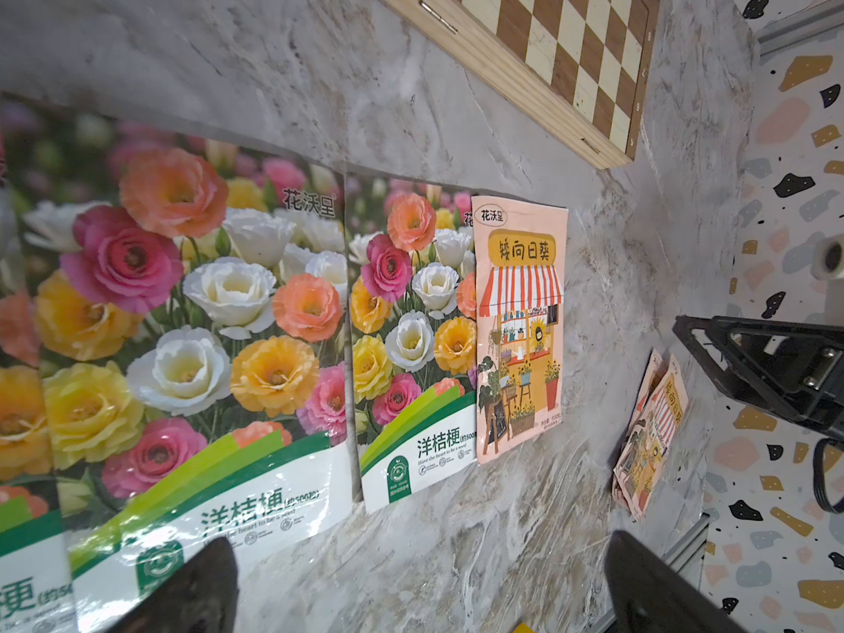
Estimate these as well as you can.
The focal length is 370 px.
Question: Which gripper-frame move puts the fingers right at the chessboard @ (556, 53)? Give it in centimeters. Return JSON. Positive means left and down and forward.
Answer: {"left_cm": -8.3, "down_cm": -13.5, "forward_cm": 21.9}

